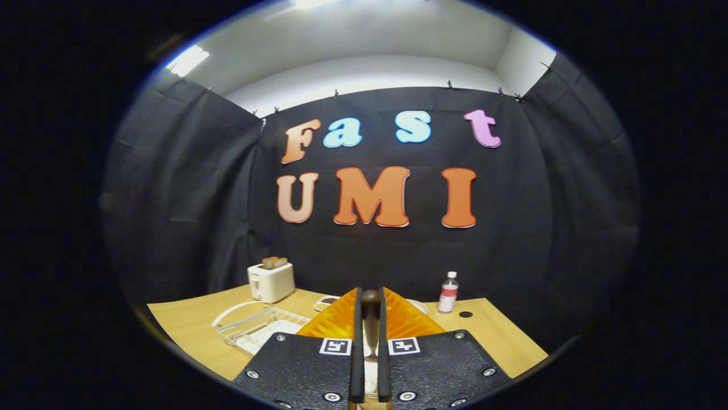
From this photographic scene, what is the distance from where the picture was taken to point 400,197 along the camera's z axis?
77.8 cm

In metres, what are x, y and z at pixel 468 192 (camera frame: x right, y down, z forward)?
(0.422, -0.096, 0.713)

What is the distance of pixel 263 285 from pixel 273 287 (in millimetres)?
47

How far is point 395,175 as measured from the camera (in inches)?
31.39

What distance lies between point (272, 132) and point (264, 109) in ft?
1.94

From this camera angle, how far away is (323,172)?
2.932 ft

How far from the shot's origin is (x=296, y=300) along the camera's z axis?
2.047 feet

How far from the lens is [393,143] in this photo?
829 millimetres

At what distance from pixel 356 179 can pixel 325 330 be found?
2.628 ft

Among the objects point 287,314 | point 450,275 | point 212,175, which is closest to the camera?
point 287,314

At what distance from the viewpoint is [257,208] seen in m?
0.98

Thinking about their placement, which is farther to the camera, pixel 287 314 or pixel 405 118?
pixel 405 118

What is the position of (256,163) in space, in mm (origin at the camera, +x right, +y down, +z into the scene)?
(-762, -381, 1052)

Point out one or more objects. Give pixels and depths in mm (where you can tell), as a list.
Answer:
- wooden table (187, 330)
- clear bottle (448, 292)
- white toaster (271, 281): 561 mm
- small white-rimmed basket (326, 302)
- white wire dish rack (256, 324)
- brown wooden spoon (371, 319)

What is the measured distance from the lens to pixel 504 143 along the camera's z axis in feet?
2.27

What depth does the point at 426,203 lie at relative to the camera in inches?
29.53

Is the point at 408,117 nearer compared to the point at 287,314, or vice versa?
the point at 287,314

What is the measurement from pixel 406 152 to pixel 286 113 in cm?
96.9
